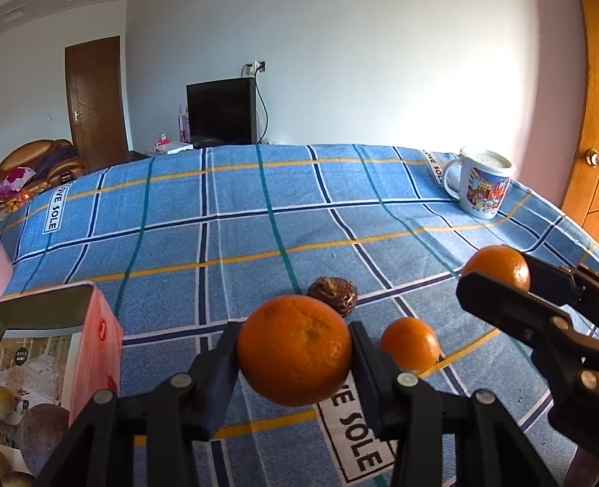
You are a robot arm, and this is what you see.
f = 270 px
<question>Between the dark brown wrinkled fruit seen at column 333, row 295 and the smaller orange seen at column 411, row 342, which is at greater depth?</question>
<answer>the dark brown wrinkled fruit</answer>
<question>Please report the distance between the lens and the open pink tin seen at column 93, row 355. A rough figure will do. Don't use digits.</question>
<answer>eleven centimetres</answer>
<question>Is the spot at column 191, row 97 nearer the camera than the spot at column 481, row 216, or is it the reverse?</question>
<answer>the spot at column 481, row 216</answer>
